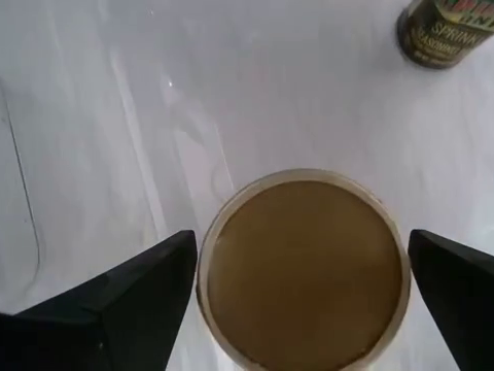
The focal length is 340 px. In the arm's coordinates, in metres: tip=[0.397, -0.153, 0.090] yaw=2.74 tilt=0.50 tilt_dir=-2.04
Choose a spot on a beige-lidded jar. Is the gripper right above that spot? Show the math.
Beige-lidded jar: at (302, 270)
Going straight down, the gripper lands at: (304, 244)
Error right in the picture: about -0.002 m
Error up in the picture: about -0.007 m
Picture right, in the arm's axes = (cos(yaw), sin(yaw)) = (cos(2.74), sin(2.74)) = (-0.920, 0.391)
Picture up, in the arm's axes = (-sin(yaw), cos(yaw)) = (-0.391, -0.920)
Move = error right * picture right + error up * picture up = -0.002 * (-0.920, 0.391) + (-0.007) * (-0.391, -0.920) = (0.005, 0.006) m
Goal = tip + move = (0.397, -0.153) + (0.005, 0.006) = (0.402, -0.147) m
Length of the move = sqrt(0.005^2 + 0.006^2) = 0.008 m
Lined up (within 0.02 m)? 0.008 < 0.02, so yes
